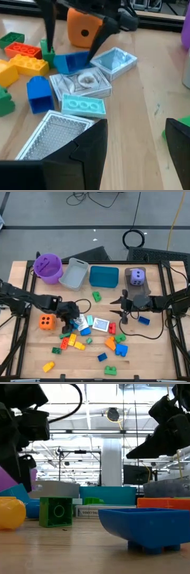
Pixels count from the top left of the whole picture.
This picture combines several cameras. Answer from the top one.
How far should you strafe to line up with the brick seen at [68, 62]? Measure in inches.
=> 4.0 in left
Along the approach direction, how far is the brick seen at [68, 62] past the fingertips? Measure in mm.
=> 206 mm
